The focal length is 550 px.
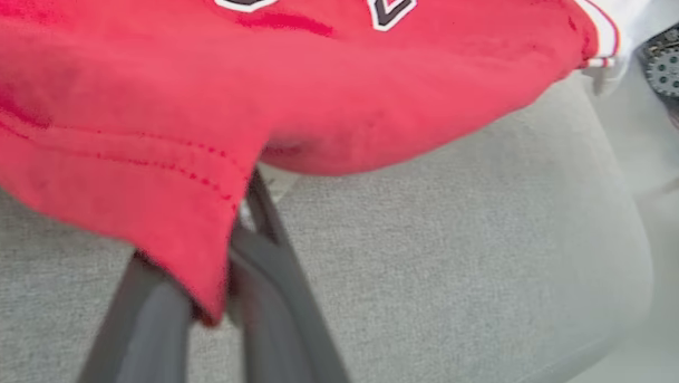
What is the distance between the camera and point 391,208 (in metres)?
0.302

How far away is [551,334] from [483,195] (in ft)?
0.367

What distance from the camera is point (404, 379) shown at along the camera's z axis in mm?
289

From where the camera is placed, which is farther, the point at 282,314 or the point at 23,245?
the point at 23,245

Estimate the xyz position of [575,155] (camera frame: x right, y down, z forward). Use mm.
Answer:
(199, -33, 533)

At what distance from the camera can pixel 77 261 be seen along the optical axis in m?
0.169

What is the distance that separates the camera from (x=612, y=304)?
51.4 cm

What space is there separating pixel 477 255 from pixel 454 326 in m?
0.052

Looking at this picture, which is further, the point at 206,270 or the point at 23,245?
the point at 23,245

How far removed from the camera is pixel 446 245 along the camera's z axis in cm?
33.5

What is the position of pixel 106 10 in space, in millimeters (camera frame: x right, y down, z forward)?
(-82, -65, 179)

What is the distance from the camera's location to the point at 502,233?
0.387 meters

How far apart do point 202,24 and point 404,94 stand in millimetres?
82

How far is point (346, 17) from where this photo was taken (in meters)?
0.259

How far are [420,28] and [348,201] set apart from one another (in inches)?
3.81

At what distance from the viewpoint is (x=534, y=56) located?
0.885ft

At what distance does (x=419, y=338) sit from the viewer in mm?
301

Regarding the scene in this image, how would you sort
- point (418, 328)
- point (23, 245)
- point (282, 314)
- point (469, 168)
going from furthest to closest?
point (469, 168), point (418, 328), point (23, 245), point (282, 314)

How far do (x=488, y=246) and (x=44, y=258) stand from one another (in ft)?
0.909

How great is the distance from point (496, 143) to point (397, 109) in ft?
0.837

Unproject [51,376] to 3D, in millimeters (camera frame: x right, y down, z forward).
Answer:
(-87, 58, 158)

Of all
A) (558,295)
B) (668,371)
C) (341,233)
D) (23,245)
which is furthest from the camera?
(668,371)

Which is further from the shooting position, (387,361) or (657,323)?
(657,323)
